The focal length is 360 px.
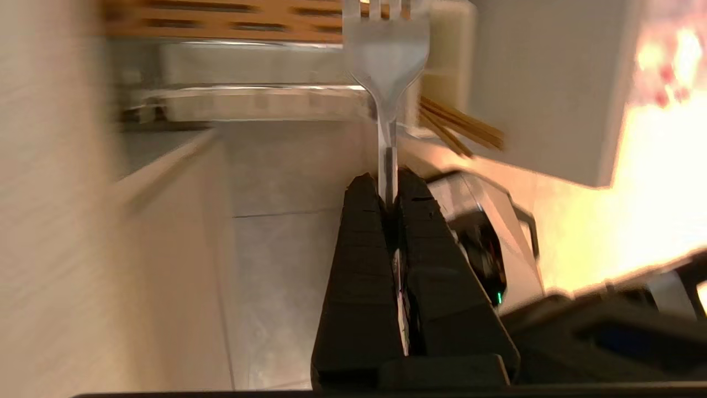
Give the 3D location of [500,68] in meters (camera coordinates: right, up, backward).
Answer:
(0.167, 0.155, -0.412)

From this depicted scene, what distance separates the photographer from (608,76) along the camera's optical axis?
0.964 feet

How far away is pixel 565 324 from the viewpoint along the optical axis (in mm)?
479

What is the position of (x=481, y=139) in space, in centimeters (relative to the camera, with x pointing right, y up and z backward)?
(15.5, 7.8, -44.0)

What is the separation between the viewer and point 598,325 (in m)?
0.455

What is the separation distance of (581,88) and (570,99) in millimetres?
15

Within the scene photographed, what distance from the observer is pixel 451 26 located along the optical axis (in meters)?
0.445

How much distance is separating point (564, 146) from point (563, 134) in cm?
1.1

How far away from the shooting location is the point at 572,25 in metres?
0.319

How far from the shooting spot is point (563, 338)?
452mm

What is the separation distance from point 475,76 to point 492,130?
0.257 feet

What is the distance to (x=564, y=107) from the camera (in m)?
0.339

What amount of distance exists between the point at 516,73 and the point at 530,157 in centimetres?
9.4

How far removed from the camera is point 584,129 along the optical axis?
32.2cm

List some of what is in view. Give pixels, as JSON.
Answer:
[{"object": "fork", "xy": [386, 61]}]
